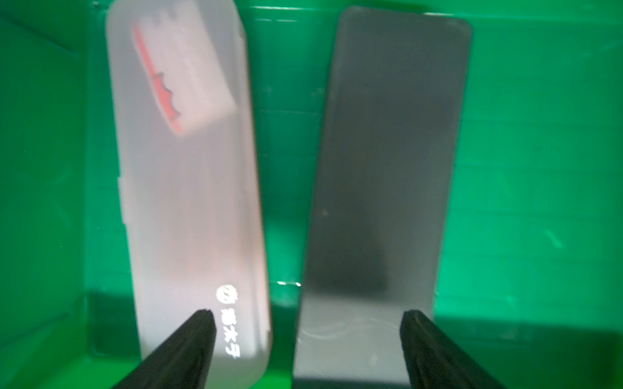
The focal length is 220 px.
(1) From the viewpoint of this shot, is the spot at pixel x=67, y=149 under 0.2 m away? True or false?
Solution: True
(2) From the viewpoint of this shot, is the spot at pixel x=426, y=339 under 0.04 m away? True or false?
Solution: False
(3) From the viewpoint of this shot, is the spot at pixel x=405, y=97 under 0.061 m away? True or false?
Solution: False
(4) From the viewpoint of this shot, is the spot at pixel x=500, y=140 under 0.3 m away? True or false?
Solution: True
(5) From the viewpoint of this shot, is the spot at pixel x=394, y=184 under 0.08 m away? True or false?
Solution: False
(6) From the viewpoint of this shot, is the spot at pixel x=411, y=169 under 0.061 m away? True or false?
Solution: False
